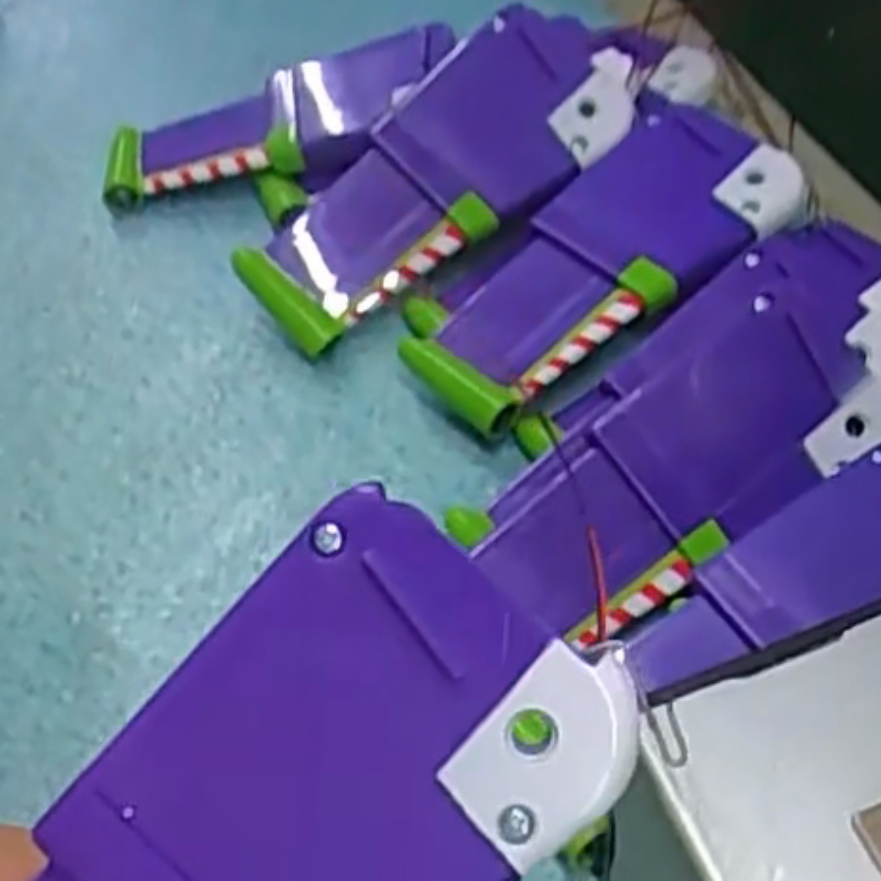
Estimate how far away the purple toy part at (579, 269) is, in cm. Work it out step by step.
Edges: (431, 394), (772, 144)
Actual span ≈ 11.7 cm
Apparent span = √((772 − 431)² + (394 − 144)²) = 423 px
Focal length ≈ 1270 px
Depth = focal length × actual span / apparent span = 1270 × 11.7 / 423 = 35.1 cm
